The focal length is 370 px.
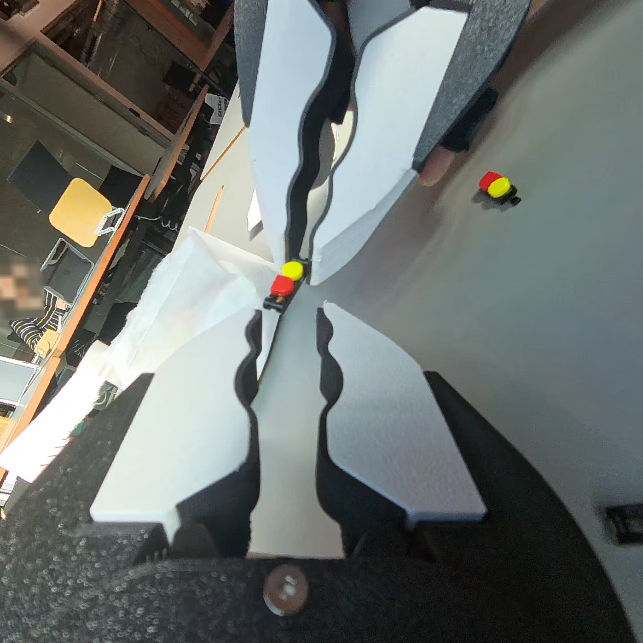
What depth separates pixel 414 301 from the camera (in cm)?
18.2

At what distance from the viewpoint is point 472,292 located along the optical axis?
160 mm

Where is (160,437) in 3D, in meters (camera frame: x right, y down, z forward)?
(-0.034, 0.024, 0.073)

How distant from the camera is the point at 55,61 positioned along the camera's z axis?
4628mm

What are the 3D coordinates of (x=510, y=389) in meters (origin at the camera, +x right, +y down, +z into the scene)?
(0.063, 0.023, 0.131)

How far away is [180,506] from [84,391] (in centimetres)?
21.2

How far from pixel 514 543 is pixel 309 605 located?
0.034 metres

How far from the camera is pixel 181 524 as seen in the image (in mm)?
60

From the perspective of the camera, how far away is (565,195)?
0.151 m

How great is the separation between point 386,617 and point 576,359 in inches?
4.13

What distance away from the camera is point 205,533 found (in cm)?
5.7

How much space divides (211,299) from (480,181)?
0.162 meters

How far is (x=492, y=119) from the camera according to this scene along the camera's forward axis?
0.202 meters

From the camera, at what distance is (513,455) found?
0.075m

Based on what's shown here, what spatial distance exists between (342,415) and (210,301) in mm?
175

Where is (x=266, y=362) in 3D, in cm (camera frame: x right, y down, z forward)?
(-4.0, 2.9, 25.4)

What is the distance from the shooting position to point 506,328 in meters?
0.142
